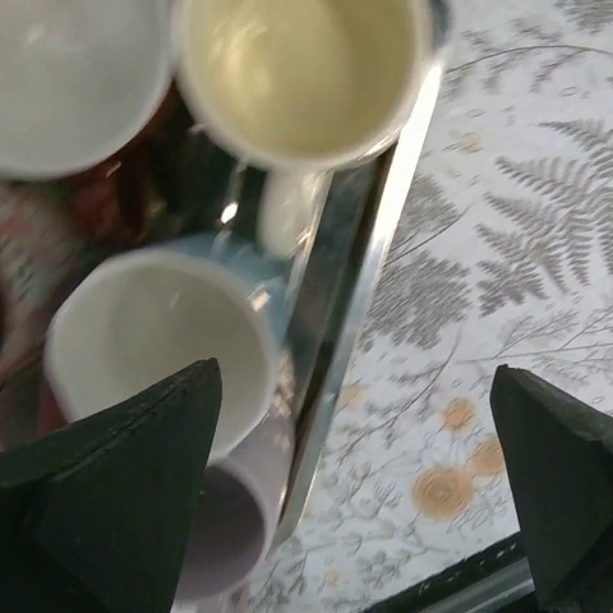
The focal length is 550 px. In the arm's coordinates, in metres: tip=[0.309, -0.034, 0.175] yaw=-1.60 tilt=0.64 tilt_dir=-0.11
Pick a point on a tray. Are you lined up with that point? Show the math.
Tray: at (383, 243)
Going straight down, the gripper lands at: (341, 277)
Gap right in the picture ≈ 0.022 m
Gap up in the picture ≈ 0.019 m
Picture right, in the arm's axes = (cos(yaw), sin(yaw)) = (cos(-1.60), sin(-1.60)) = (-0.029, -1.000)
Picture up, in the arm's axes = (-sin(yaw), cos(yaw)) = (1.000, -0.029)
Move = gap right * picture right + gap up * picture up = 0.022 * (-0.029, -1.000) + 0.019 * (1.000, -0.029) = (0.018, -0.023) m
Goal = tip + move = (0.309, -0.034) + (0.018, -0.023) = (0.327, -0.057) m
Distance to move = sqrt(0.018^2 + (-0.023)^2) = 0.029 m
Lined up (within 0.02 m)? 0.029 >= 0.02, so no
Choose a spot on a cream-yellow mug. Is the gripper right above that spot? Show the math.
Cream-yellow mug: at (302, 70)
Going straight down, the gripper lands at: (341, 277)
Gap right in the picture ≈ -0.020 m
Gap up in the picture ≈ 0.105 m
Picture right, in the arm's axes = (cos(yaw), sin(yaw)) = (cos(-1.60), sin(-1.60)) = (-0.029, -1.000)
Picture up, in the arm's axes = (-sin(yaw), cos(yaw)) = (1.000, -0.029)
Move = gap right * picture right + gap up * picture up = -0.020 * (-0.029, -1.000) + 0.105 * (1.000, -0.029) = (0.106, 0.017) m
Goal = tip + move = (0.309, -0.034) + (0.106, 0.017) = (0.415, -0.017) m
Distance to move = sqrt(0.106^2 + 0.017^2) = 0.107 m
Lined up (within 0.02 m)? 0.107 >= 0.02, so no
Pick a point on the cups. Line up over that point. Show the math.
Cups: at (160, 339)
Going straight down, the gripper lands at: (341, 277)
Gap right in the picture ≈ -0.072 m
Gap up in the picture ≈ -0.006 m
Picture right, in the arm's axes = (cos(yaw), sin(yaw)) = (cos(-1.60), sin(-1.60)) = (-0.029, -1.000)
Picture up, in the arm's axes = (-sin(yaw), cos(yaw)) = (1.000, -0.029)
Move = gap right * picture right + gap up * picture up = -0.072 * (-0.029, -1.000) + (-0.006) * (1.000, -0.029) = (-0.004, 0.072) m
Goal = tip + move = (0.309, -0.034) + (-0.004, 0.072) = (0.305, 0.038) m
Distance to move = sqrt((-0.004)^2 + 0.072^2) = 0.072 m
Already lined up (within 0.02 m)? 0.072 >= 0.02, so no
